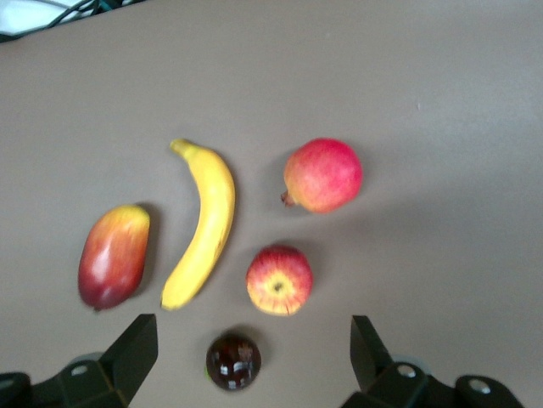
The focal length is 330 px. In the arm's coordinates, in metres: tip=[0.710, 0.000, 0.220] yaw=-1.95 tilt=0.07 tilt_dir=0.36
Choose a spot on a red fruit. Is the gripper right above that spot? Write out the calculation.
Red fruit: at (322, 175)
Spot straight below the gripper: (271, 265)
Offset right in the image ≈ 0.049 m
Offset up in the image ≈ 0.085 m
Image right, in the arm's axes = (cos(yaw), sin(yaw)) = (cos(-1.95), sin(-1.95)) = (-0.370, -0.929)
Image up, in the arm's axes = (-sin(yaw), cos(yaw)) = (0.929, -0.370)
Move = offset right × image right + offset up × image up = 0.049 × (-0.370, -0.929) + 0.085 × (0.929, -0.370) = (0.061, -0.077) m
New position = tip + move = (0.710, 0.000) + (0.061, -0.077) = (0.771, -0.077) m
Distance to move = √(0.061² + (-0.077)²) = 0.098 m
Lined up (within 0.02 m)? 0.098 ≥ 0.02, so no
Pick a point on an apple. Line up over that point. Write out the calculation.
Apple: at (280, 280)
Spot straight below the gripper: (271, 265)
Offset right in the image ≈ 0.009 m
Offset up in the image ≈ -0.016 m
Image right, in the arm's axes = (cos(yaw), sin(yaw)) = (cos(-1.95), sin(-1.95)) = (-0.370, -0.929)
Image up, in the arm's axes = (-sin(yaw), cos(yaw)) = (0.929, -0.370)
Move = offset right × image right + offset up × image up = 0.009 × (-0.370, -0.929) + (-0.016) × (0.929, -0.370) = (-0.018, -0.002) m
New position = tip + move = (0.710, 0.000) + (-0.018, -0.002) = (0.692, -0.002) m
Distance to move = √((-0.018)² + (-0.002)²) = 0.018 m
Already lined up (within 0.02 m)? 0.018 < 0.02, so yes
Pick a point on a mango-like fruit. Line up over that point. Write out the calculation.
Mango-like fruit: at (114, 255)
Spot straight below the gripper: (271, 265)
Offset right in the image ≈ -0.164 m
Offset up in the image ≈ 0.008 m
Image right, in the arm's axes = (cos(yaw), sin(yaw)) = (cos(-1.95), sin(-1.95)) = (-0.370, -0.929)
Image up, in the arm's axes = (-sin(yaw), cos(yaw)) = (0.929, -0.370)
Move = offset right × image right + offset up × image up = -0.164 × (-0.370, -0.929) + 0.008 × (0.929, -0.370) = (0.068, 0.149) m
New position = tip + move = (0.710, 0.000) + (0.068, 0.149) = (0.778, 0.149) m
Distance to move = √(0.068² + 0.149²) = 0.164 m
Already lined up (within 0.02 m)? 0.164 ≥ 0.02, so no
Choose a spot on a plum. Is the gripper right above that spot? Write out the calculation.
Plum: at (233, 362)
Spot straight below the gripper: (271, 265)
Offset right in the image ≈ -0.043 m
Offset up in the image ≈ -0.106 m
Image right, in the arm's axes = (cos(yaw), sin(yaw)) = (cos(-1.95), sin(-1.95)) = (-0.370, -0.929)
Image up, in the arm's axes = (-sin(yaw), cos(yaw)) = (0.929, -0.370)
Move = offset right × image right + offset up × image up = -0.043 × (-0.370, -0.929) + (-0.106) × (0.929, -0.370) = (-0.083, 0.079) m
New position = tip + move = (0.710, 0.000) + (-0.083, 0.079) = (0.627, 0.079) m
Distance to move = √((-0.083)² + 0.079²) = 0.115 m
Lined up (within 0.02 m)? 0.115 ≥ 0.02, so no
